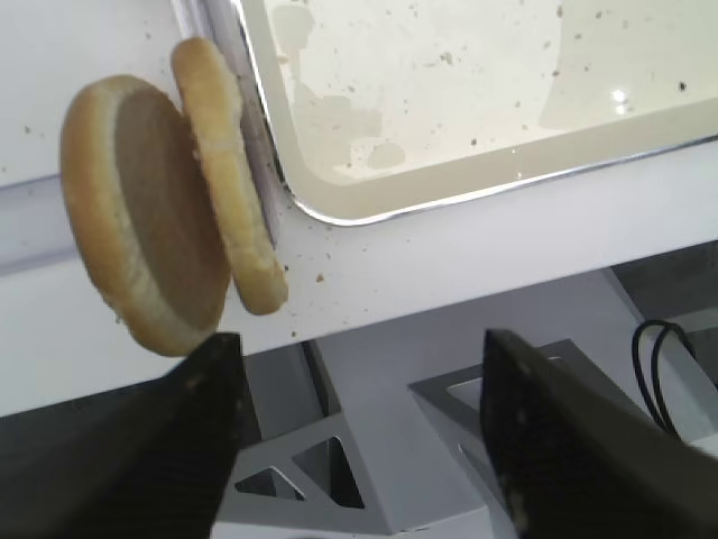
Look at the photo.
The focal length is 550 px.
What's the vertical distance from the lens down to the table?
226 millimeters

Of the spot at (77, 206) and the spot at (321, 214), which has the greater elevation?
the spot at (77, 206)

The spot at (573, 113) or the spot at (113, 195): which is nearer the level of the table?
the spot at (573, 113)

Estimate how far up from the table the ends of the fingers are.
125 millimeters

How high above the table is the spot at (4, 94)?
0 millimeters

